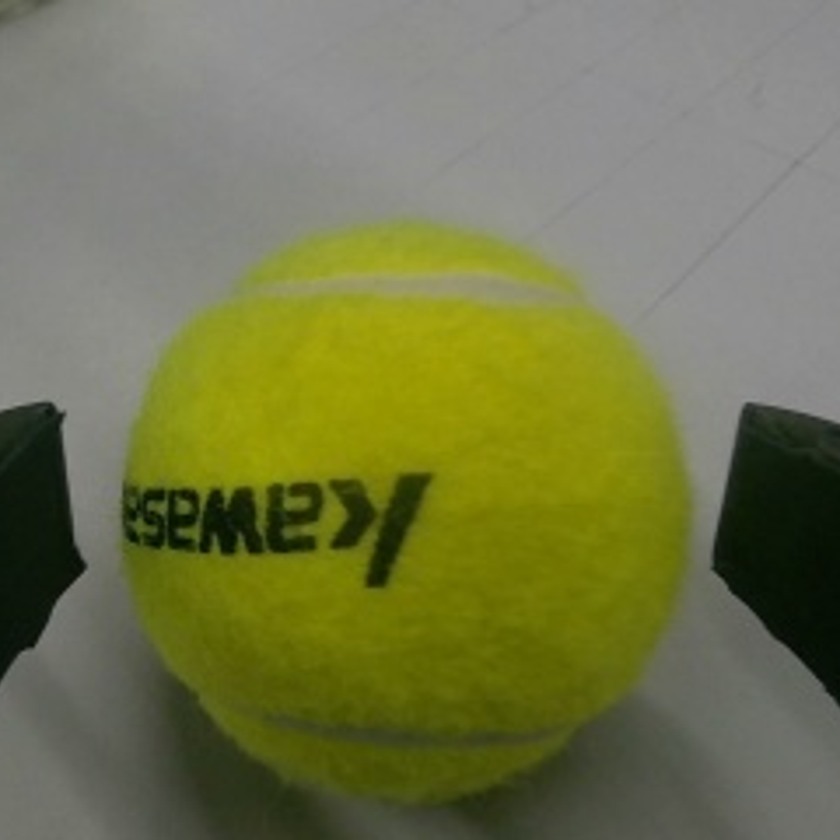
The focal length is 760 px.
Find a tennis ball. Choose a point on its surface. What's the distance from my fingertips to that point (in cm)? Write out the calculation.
Where the fingertips would meet: at (391, 464), depth ≈ 11.2 cm
Tennis ball: at (407, 491), depth ≈ 6.6 cm
Forward = object depth − fingertip depth = 6.6 − 11.2 = -4.6 cm
Right of the fingertips ≈ -0.2 cm
Down from the fingertips ≈ 0.0 cm
Straight-line distance = √(forward² + right² + down²) = √((-4.6)² + (-0.2)² + 0.0²) = 4.6 cm
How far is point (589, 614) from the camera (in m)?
0.068
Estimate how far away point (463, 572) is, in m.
0.066
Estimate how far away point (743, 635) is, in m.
0.120
